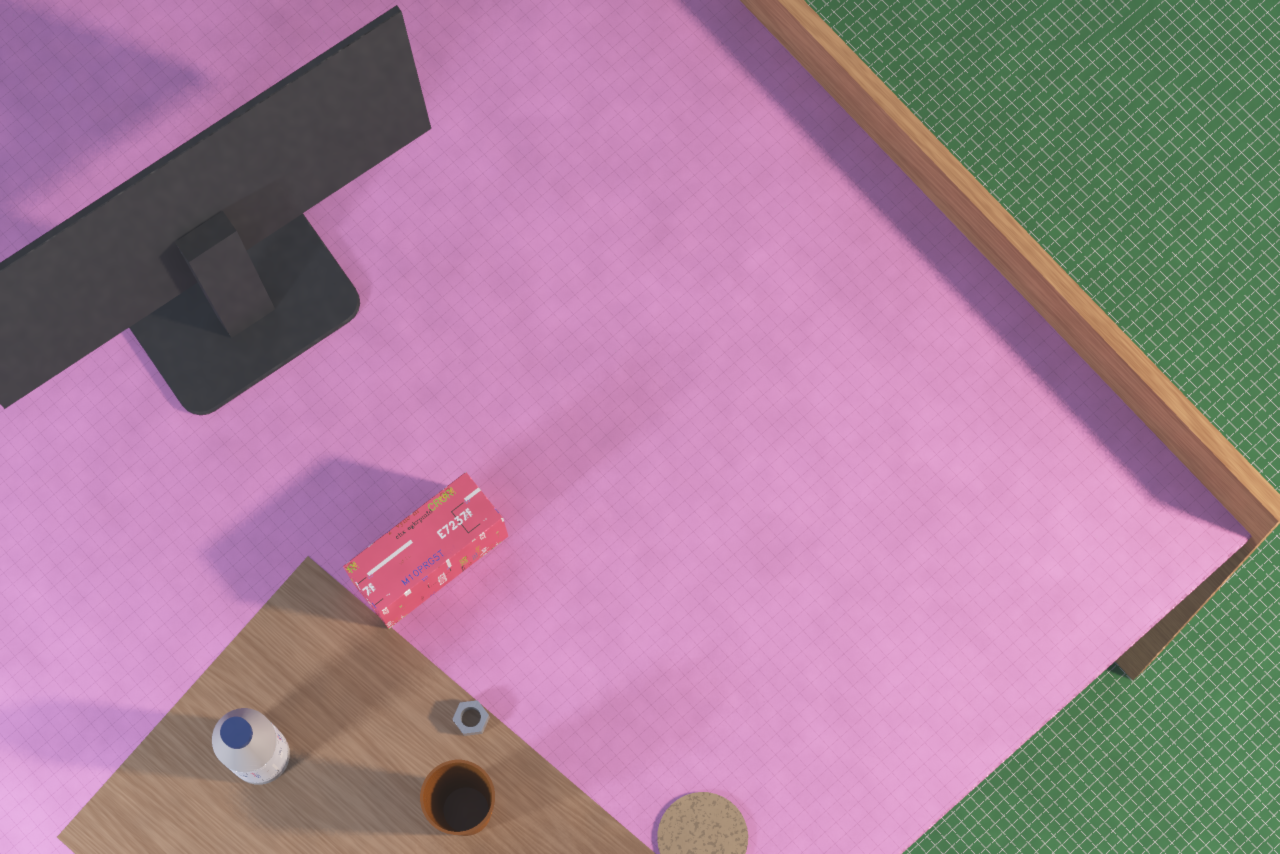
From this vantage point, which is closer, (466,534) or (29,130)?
(466,534)

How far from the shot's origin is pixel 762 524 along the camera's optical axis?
120.19 inches

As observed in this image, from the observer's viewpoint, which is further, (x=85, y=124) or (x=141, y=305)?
(x=85, y=124)

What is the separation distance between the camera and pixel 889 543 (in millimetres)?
3046

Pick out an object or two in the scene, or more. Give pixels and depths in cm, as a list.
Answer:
- cup (458, 798): 298.5 cm
- bottle (250, 746): 286.4 cm

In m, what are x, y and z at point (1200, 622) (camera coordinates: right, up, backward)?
(0.747, -0.261, -3.928)

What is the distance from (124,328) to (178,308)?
0.152m

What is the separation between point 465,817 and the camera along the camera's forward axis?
298.1 cm

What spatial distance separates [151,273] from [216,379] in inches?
9.23

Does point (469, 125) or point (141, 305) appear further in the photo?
point (469, 125)

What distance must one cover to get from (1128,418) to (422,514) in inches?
29.23

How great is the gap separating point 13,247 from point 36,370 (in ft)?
0.895

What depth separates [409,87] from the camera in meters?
2.880

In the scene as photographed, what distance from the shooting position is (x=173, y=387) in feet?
10.135

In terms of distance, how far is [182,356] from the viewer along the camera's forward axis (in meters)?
3.097

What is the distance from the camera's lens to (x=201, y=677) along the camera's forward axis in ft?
9.922

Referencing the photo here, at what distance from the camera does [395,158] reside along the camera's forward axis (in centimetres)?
315.7

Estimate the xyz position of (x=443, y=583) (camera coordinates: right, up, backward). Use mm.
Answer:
(-202, -161, -3029)
